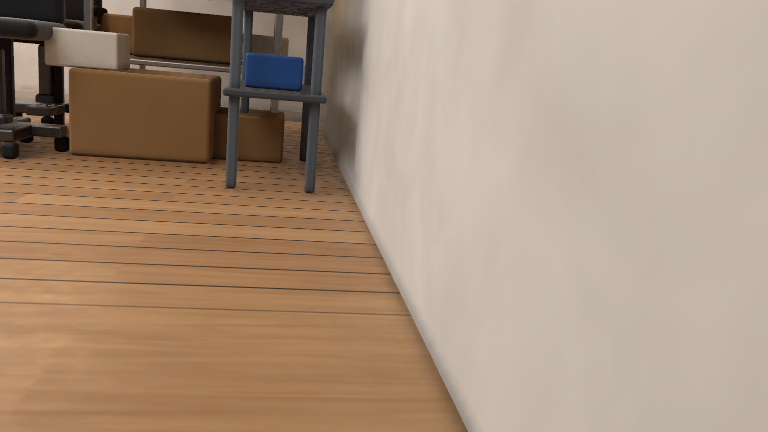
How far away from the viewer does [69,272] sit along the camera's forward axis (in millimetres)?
1522

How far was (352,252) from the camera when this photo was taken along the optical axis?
1885 mm

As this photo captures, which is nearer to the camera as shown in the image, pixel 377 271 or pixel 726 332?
pixel 726 332

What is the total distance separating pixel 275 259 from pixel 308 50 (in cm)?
177.5

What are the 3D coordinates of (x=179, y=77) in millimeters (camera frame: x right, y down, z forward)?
(-893, -605, 2963)

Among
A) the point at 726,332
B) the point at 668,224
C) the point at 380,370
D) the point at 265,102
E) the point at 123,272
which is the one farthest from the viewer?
the point at 265,102

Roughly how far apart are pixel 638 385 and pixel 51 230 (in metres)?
1.69

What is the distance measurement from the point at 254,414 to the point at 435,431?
0.27 m

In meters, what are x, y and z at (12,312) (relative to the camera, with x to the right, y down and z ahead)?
(-0.701, 0.182, 1.281)

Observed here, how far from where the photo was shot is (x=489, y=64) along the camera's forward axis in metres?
1.00

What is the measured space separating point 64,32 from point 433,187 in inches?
88.35

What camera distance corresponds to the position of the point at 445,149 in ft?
4.05

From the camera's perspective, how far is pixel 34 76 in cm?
505.6

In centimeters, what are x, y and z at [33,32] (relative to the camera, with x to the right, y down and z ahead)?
(-138.3, -72.4, 267.7)

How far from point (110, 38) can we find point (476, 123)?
2.35m

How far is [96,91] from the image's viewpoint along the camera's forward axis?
2919 mm

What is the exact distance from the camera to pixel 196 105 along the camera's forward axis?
2991 millimetres

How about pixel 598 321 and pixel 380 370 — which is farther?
pixel 380 370

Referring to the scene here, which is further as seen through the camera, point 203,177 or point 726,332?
point 203,177

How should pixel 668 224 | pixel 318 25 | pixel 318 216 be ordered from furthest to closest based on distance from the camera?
pixel 318 25, pixel 318 216, pixel 668 224

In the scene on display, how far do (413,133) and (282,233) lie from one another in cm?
65.0

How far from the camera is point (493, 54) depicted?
38.80 inches

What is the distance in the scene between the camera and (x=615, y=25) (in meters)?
0.63
